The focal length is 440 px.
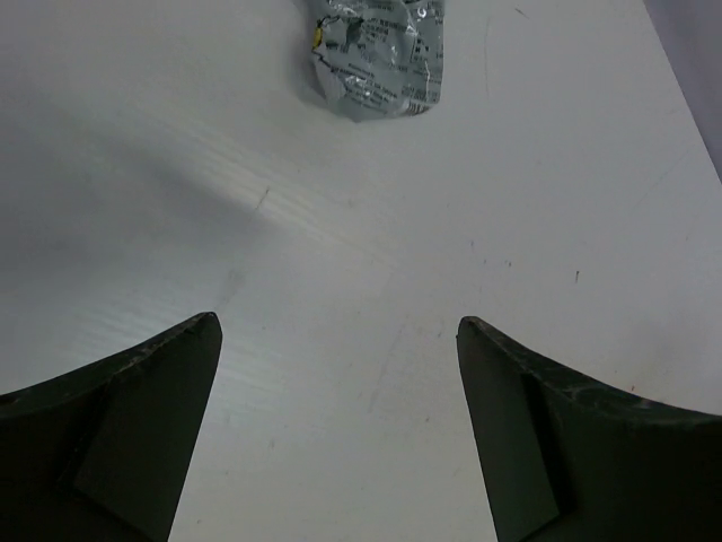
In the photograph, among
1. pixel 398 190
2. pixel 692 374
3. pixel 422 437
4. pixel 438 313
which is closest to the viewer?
pixel 398 190

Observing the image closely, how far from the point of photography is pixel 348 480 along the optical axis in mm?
274

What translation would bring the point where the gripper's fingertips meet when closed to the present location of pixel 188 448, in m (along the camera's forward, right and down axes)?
(-0.025, -0.041, 0.032)

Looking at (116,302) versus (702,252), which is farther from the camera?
(702,252)

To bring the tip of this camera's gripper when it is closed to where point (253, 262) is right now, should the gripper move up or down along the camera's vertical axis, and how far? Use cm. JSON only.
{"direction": "up", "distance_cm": 2.2}

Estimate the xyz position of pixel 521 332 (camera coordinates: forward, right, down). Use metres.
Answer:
(0.324, 0.124, 0.042)

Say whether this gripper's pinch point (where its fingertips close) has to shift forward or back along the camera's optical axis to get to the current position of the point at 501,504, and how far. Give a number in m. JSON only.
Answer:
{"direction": "back", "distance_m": 0.043}

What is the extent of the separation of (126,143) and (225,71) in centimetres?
4.6

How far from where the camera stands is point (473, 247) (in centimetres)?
27.0

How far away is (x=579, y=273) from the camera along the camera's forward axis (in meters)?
0.342

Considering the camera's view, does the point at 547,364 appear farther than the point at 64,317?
No

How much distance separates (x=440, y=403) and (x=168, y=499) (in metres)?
0.218

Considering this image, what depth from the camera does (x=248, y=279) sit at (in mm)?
200

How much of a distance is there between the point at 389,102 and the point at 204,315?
0.400 feet

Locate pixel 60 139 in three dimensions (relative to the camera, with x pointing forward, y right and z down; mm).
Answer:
(149, -99, -46)

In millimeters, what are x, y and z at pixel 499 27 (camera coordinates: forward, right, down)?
(231, 77, -130)

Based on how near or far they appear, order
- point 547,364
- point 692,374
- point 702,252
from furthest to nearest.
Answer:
point 692,374, point 702,252, point 547,364

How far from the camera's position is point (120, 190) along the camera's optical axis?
0.534ft

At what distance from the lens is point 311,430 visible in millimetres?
247

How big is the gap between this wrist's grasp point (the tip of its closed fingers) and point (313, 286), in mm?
72

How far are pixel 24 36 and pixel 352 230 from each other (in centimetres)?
14.3

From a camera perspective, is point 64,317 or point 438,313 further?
point 438,313

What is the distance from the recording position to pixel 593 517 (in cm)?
6.9

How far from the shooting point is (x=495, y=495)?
0.111 metres

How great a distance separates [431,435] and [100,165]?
0.255m

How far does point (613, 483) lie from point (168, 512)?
102 mm

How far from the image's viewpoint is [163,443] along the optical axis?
0.353 feet
